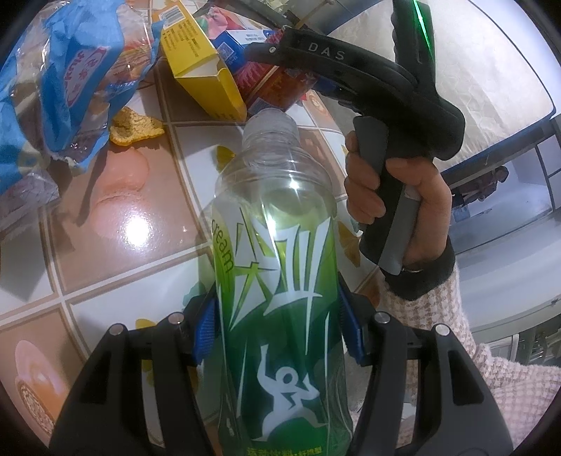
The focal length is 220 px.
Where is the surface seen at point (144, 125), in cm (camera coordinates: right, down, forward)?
(-14.8, -10.7, 17.9)

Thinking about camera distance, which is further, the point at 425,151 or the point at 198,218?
the point at 198,218

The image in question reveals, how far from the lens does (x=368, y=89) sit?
11.1 cm

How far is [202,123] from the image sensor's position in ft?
0.774

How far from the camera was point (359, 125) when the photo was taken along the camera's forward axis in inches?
5.71

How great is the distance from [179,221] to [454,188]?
319.5 centimetres

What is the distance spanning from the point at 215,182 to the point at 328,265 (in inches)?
6.52

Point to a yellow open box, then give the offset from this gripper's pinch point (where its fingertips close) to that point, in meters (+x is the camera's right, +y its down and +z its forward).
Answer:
[203,70], offset (-0.065, -0.164, 0.008)

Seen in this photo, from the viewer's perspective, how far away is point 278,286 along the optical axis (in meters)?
0.092

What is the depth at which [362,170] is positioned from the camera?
153 mm

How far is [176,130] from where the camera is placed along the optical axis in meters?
0.210

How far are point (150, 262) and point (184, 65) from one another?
17.6 cm

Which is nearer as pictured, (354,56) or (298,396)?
(298,396)

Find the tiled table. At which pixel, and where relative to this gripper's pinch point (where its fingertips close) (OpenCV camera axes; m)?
(133,228), offset (-0.129, -0.031, 0.026)

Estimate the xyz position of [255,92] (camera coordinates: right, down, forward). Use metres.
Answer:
(-0.026, -0.133, 0.187)

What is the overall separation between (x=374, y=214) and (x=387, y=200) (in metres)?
0.015

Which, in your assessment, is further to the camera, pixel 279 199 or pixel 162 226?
pixel 162 226

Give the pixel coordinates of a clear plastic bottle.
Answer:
(277, 246)

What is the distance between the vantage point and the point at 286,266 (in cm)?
9.5

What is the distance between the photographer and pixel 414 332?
75 millimetres
